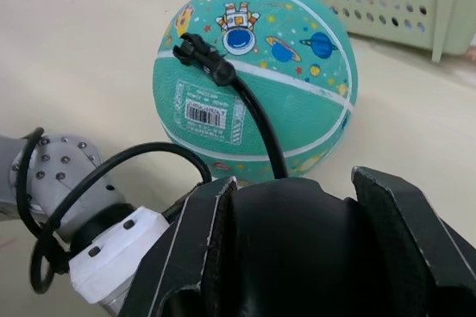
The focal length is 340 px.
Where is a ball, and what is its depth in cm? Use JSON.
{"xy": [284, 42], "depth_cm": 22.2}
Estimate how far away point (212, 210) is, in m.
0.072
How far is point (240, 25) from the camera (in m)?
0.222
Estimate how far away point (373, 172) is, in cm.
8.7
